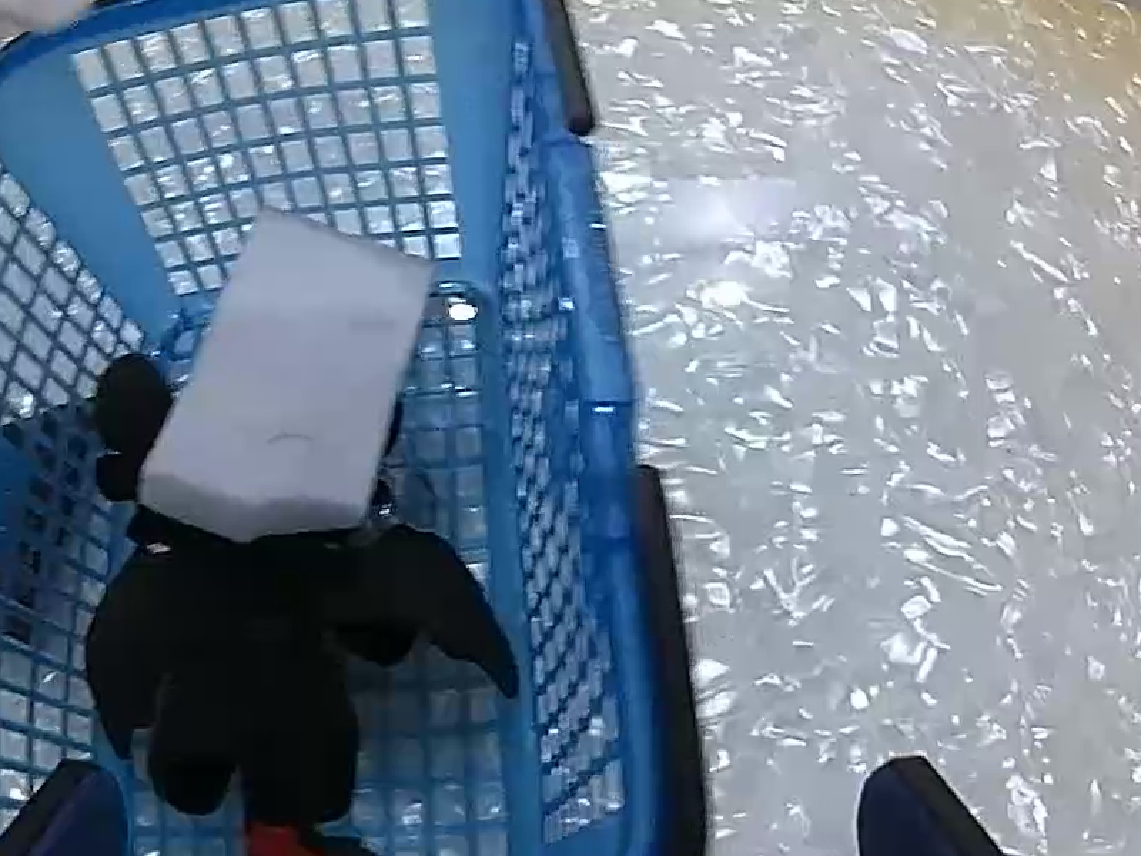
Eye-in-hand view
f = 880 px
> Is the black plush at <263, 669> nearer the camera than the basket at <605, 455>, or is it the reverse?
The basket.
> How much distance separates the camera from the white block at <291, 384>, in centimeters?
20.6 cm.
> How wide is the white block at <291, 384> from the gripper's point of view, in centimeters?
5.1 cm.
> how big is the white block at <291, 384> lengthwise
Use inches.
3.3 in.
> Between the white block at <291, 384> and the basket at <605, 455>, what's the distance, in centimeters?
9.5 cm.
